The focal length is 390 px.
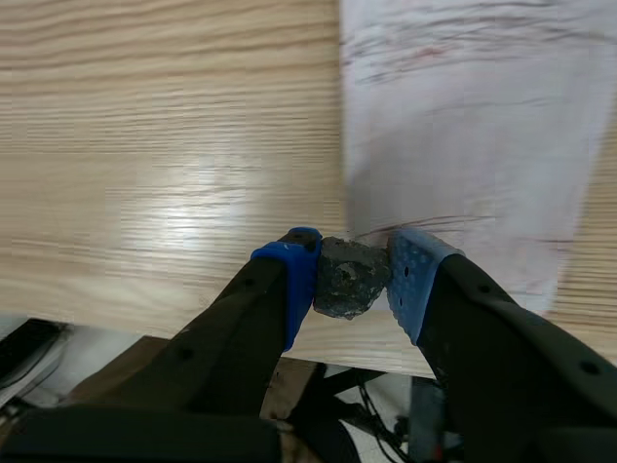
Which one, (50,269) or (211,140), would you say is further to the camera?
(50,269)

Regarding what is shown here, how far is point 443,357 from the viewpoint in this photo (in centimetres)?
10.4

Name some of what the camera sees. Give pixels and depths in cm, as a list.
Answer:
- white streak plate [463, 124]: 9.5 cm
- mineral [349, 277]: 12.7 cm

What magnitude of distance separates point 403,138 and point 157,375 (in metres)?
0.080

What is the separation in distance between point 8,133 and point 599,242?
21.5 cm

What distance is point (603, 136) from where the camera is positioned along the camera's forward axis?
0.321 feet

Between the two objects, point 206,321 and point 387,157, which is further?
point 387,157

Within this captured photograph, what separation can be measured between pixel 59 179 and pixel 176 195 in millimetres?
56

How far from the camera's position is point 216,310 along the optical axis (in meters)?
0.087

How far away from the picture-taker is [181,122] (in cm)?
13.0

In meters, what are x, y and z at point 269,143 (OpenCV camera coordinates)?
(-0.013, -0.028, 0.125)

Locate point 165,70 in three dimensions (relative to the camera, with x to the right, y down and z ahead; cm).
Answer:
(-4.6, -5.1, 12.2)

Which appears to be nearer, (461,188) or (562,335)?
(562,335)

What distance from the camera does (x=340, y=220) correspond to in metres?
0.132

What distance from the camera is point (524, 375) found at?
7.5cm

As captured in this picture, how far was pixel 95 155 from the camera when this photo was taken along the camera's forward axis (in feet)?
0.483

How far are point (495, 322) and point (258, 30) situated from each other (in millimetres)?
98

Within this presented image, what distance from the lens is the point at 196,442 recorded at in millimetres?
47
